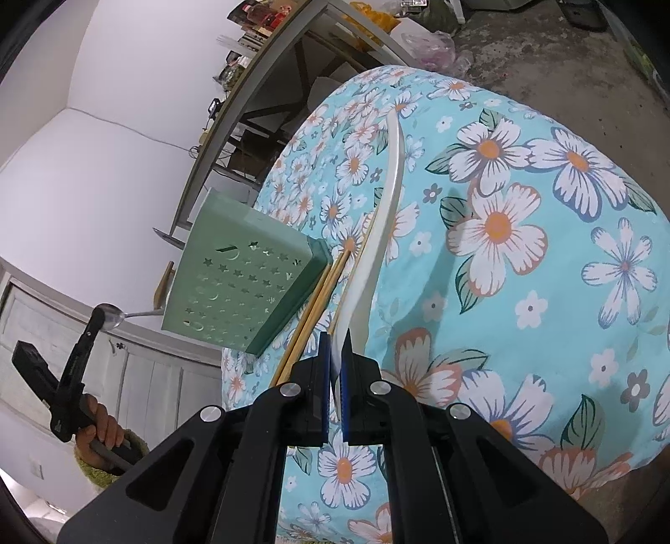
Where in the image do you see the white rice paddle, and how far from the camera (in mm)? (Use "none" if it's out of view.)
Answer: (389, 201), 120 millimetres
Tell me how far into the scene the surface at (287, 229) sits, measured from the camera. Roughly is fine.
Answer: 268 millimetres.
